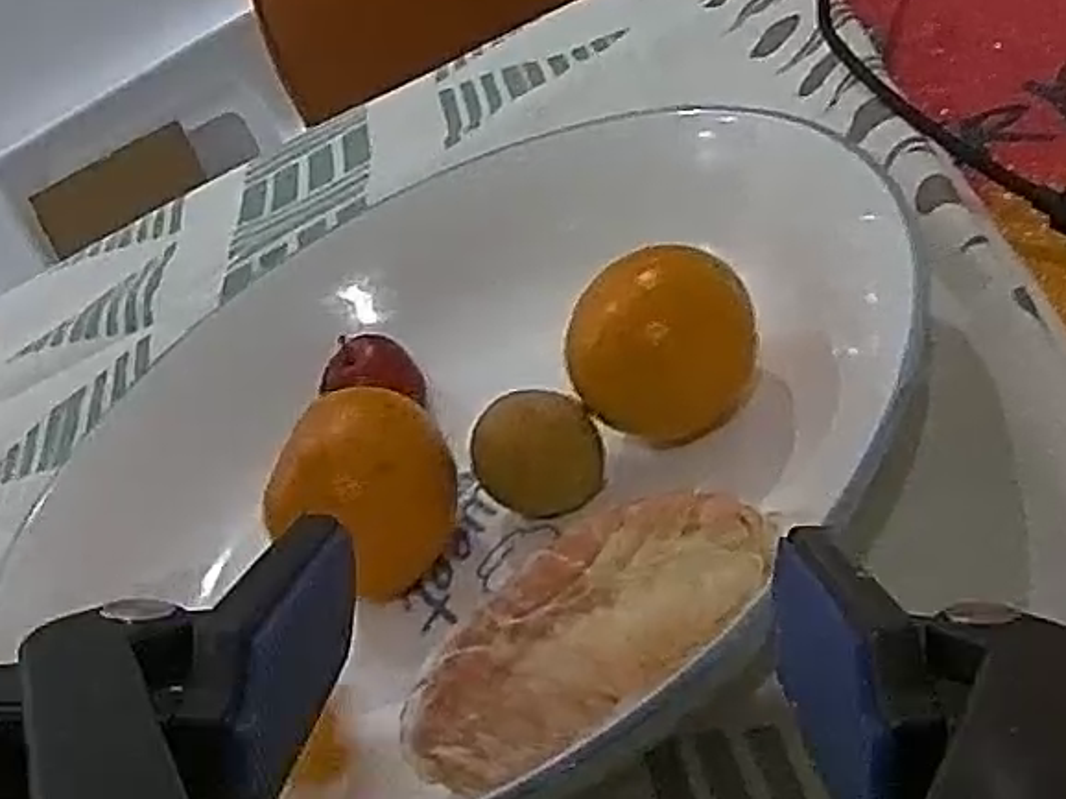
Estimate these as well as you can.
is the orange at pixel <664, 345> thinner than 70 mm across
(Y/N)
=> Y
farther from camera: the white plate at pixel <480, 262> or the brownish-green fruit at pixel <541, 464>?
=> white plate
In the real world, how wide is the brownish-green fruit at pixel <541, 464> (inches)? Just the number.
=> 1
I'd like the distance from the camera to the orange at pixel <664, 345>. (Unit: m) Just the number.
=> 0.25
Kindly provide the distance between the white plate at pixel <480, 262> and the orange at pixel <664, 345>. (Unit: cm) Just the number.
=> 9
